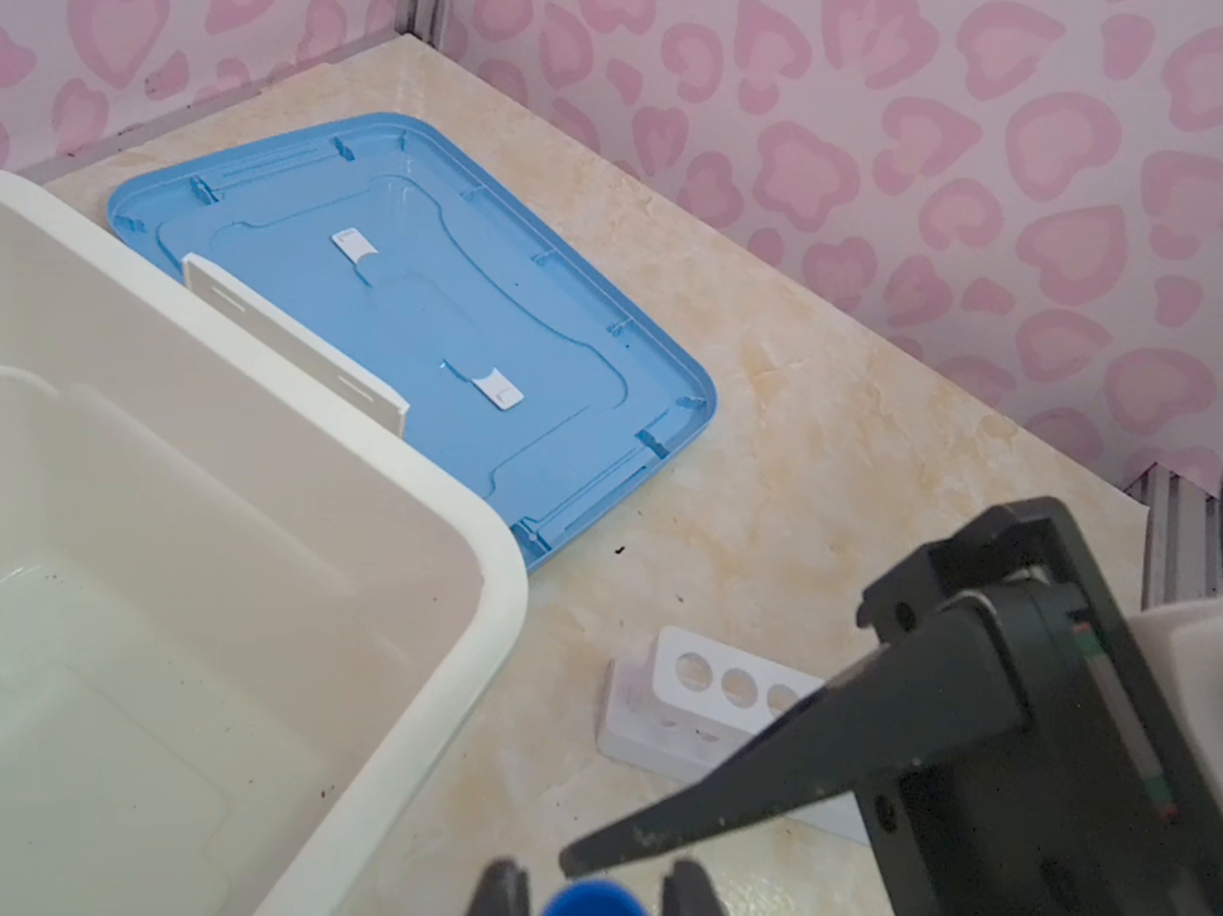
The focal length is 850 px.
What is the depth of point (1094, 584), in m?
0.154
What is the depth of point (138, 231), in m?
0.503
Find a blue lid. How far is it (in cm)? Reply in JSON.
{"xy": [432, 298], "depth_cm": 53.5}
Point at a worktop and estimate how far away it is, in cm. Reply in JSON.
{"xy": [851, 403], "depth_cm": 60.5}
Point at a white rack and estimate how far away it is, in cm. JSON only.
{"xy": [699, 705], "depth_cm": 36.3}
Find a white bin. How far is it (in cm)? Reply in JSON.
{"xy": [457, 573], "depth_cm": 24.2}
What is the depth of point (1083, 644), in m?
0.149
